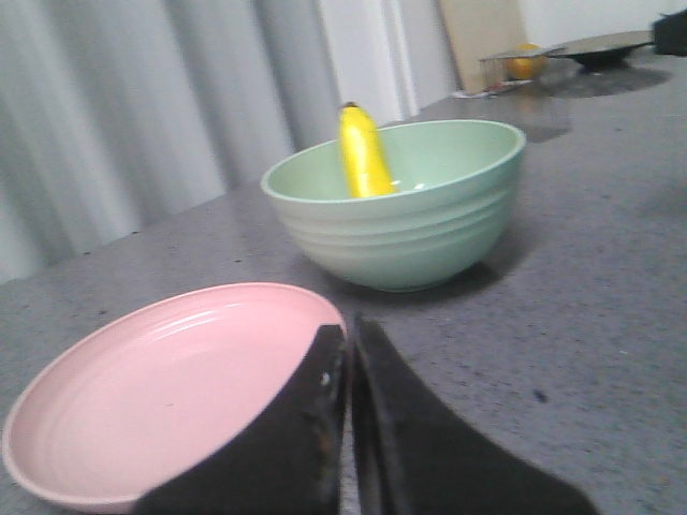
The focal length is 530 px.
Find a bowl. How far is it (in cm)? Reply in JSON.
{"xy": [406, 240], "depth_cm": 33.0}
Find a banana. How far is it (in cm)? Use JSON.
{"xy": [368, 176], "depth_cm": 45.0}
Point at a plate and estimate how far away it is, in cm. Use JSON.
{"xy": [161, 386], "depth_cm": 33.5}
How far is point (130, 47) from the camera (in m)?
0.67
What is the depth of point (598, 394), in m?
0.27
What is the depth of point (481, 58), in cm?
103.3
